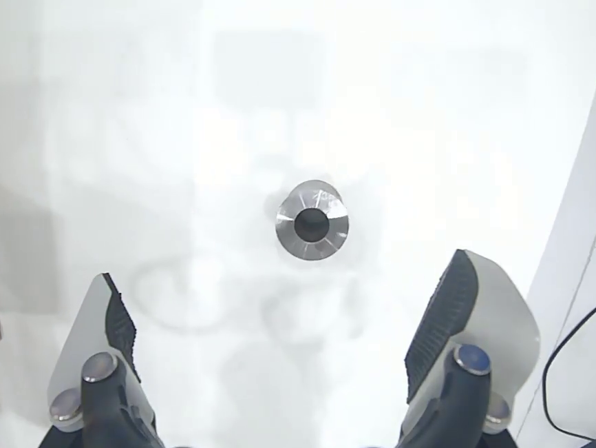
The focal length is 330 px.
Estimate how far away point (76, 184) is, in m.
0.23
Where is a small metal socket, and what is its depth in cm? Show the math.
Pixel: (311, 221)
Endpoints: (289, 251), (338, 192)
Span in pixels = √((338 - 289)² + (251 - 192)²) = 77 px
True span ≈ 4.1 cm
Depth = focal length × true span / span in pixels = 330 × 4.1 / 77 = 17.6 cm
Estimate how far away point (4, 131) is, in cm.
22.5
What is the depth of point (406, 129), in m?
0.20
